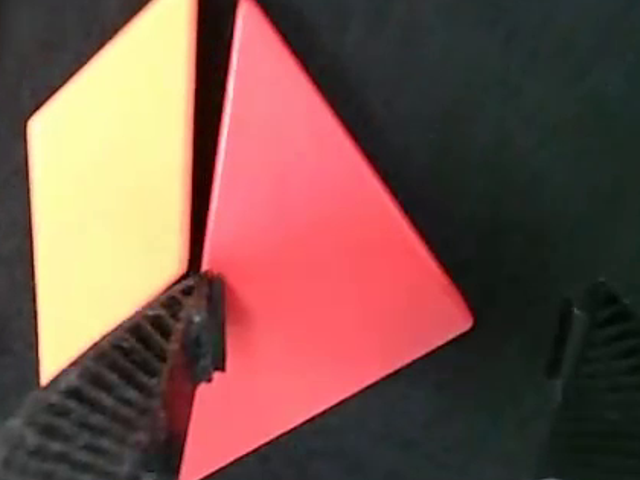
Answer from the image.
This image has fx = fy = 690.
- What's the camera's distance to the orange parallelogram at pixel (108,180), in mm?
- 114 mm.
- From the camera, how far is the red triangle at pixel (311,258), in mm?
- 118 mm.
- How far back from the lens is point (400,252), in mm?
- 123 mm.
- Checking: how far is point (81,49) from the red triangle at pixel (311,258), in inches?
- 2.0 in.
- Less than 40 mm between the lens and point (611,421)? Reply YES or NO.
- NO.
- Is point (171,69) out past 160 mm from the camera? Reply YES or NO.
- NO.
